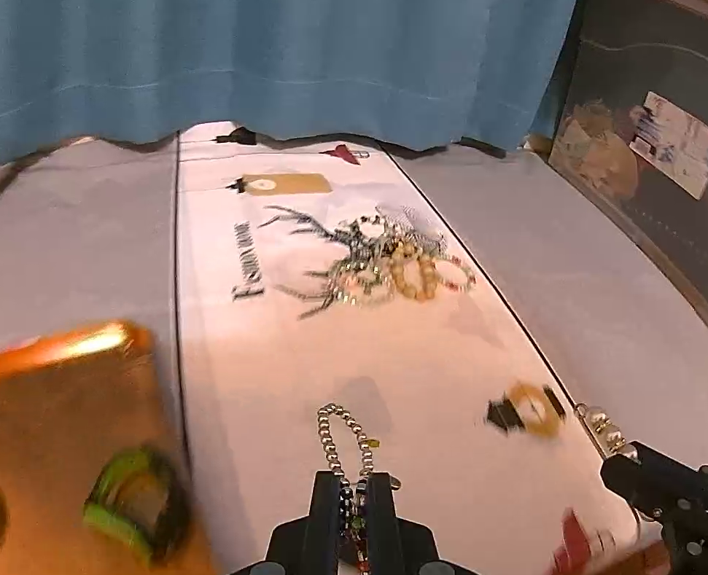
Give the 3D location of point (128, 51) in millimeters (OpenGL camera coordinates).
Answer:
(-297, 336, -496)

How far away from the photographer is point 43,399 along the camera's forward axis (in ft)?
0.91

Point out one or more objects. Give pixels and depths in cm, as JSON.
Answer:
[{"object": "cloth-covered table", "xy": [539, 254], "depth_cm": 54.5}, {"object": "copper tray", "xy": [14, 400], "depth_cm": 27.1}]

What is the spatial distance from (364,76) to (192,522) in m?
0.60

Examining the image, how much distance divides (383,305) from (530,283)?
192mm

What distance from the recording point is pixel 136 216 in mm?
476

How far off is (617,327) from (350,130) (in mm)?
466

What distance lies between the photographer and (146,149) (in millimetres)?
612

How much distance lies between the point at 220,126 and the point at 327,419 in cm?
55.7

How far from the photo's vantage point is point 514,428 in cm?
32.9

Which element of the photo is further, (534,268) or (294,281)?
(534,268)

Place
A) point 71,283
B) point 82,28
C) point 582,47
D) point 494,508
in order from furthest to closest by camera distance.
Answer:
point 582,47, point 82,28, point 71,283, point 494,508

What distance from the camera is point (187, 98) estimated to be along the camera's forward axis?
0.60m

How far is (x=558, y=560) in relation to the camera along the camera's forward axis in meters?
0.24

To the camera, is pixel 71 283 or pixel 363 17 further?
pixel 363 17

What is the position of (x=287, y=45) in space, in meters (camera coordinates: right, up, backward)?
(-0.087, 0.331, -0.540)

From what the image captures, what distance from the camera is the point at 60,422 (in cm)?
26.7

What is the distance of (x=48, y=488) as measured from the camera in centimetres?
22.8
